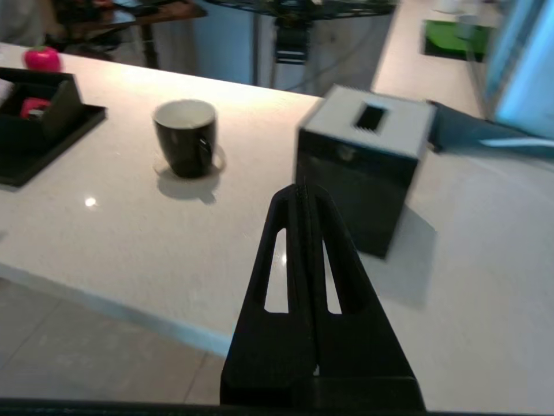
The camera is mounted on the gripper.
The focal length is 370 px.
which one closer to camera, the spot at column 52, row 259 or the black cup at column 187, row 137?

the spot at column 52, row 259

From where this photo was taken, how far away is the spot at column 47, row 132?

58.5 centimetres

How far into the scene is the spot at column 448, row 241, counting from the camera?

47.3 centimetres

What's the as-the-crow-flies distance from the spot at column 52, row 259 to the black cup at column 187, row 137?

22.6 centimetres

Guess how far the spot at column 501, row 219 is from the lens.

50.7 centimetres

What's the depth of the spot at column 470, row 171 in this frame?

58.6 centimetres

